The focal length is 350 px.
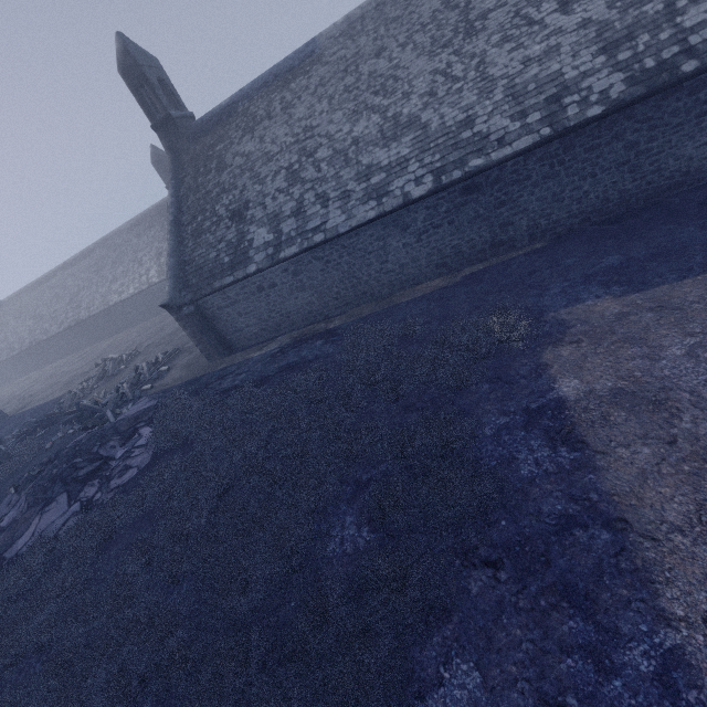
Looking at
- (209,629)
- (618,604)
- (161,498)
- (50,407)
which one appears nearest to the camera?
(618,604)

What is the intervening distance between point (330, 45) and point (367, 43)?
177 cm

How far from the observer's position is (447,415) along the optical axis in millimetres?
6504

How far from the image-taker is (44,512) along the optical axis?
1068 centimetres

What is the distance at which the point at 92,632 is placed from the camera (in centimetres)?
632

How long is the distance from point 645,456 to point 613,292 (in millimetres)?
4464

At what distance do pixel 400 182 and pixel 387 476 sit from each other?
9398 mm

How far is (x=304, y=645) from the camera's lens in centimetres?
450

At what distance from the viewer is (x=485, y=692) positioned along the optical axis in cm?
364

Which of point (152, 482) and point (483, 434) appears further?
point (152, 482)

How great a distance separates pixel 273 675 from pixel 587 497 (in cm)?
460

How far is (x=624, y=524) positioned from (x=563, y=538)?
27.9 inches

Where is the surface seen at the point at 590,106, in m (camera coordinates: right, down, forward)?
(6.27, -6.54, 9.36)

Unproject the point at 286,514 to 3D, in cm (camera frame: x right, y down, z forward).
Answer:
(-119, 287, 631)

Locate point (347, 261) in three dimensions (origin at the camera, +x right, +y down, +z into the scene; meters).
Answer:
(-0.22, -3.36, 12.86)

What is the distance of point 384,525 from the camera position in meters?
5.68

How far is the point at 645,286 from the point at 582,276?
58.1 inches

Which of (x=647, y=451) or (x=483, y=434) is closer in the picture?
(x=647, y=451)

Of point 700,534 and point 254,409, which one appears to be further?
point 254,409

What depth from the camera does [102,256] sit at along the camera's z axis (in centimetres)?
3925

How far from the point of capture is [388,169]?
1175 centimetres

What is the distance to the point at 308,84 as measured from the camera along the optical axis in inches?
557

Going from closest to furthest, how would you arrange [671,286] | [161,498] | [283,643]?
1. [283,643]
2. [671,286]
3. [161,498]
